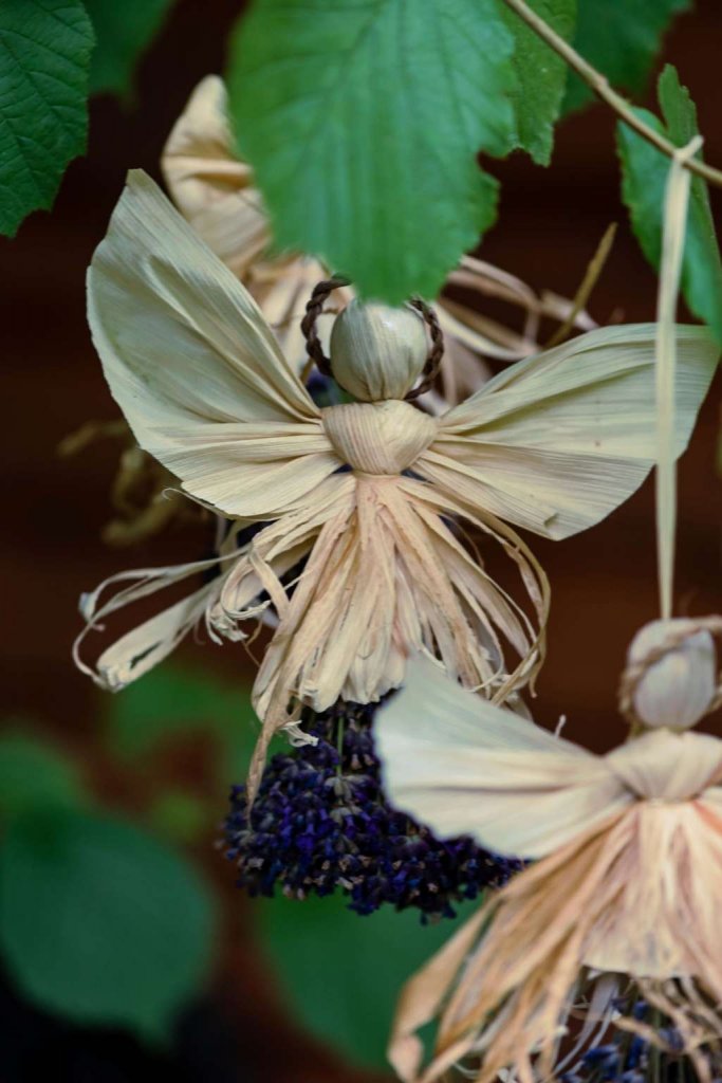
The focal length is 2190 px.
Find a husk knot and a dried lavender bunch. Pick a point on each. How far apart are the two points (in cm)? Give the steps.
Husk knot: pixel (378, 435), depth ~ 51.4 cm
Dried lavender bunch: pixel (349, 829), depth ~ 50.3 cm
Offset in the image plane ~ 9.1 cm
Depth offset = 51.4 - 50.3 = 1.1 cm
Straight-line distance = sqrt(offset in the image plane**2 + depth offset**2) = sqrt(9.1**2 + 1.1**2) = 9.2 cm
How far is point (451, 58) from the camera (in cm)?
46.0
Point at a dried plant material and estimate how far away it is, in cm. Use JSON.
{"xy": [668, 363], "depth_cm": 44.9}
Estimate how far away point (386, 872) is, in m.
0.503
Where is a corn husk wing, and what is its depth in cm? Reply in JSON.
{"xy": [198, 365], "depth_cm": 51.8}
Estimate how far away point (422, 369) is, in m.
0.527
